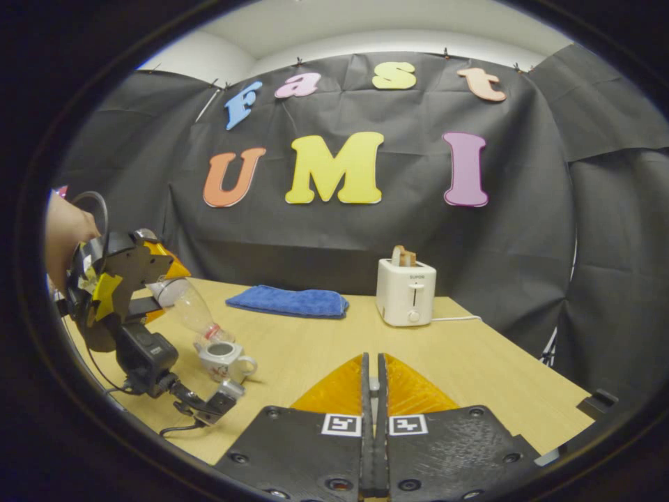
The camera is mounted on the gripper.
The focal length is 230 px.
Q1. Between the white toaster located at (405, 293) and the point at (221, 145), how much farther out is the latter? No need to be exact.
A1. roughly 0.44 m

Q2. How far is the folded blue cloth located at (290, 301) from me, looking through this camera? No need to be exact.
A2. roughly 0.65 m

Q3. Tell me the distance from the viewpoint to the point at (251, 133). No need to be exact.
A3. roughly 0.90 m

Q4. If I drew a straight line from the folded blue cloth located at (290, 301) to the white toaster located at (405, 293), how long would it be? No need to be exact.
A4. roughly 0.34 m

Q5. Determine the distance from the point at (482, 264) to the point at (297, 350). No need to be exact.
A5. roughly 0.65 m

